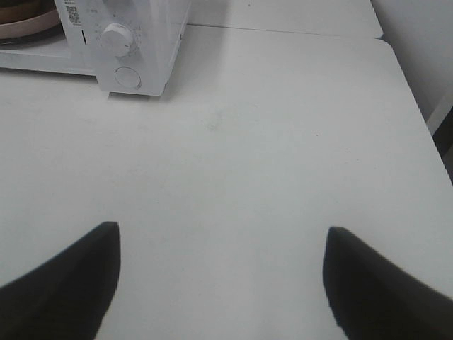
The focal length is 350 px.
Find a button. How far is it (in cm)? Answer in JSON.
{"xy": [127, 77], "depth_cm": 50.1}
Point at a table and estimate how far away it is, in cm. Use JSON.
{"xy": [283, 142], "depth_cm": 48.4}
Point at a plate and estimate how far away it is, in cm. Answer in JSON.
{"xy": [21, 25], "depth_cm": 51.4}
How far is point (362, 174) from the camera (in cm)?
45.0
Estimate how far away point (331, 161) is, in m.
0.462
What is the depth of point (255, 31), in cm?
67.7
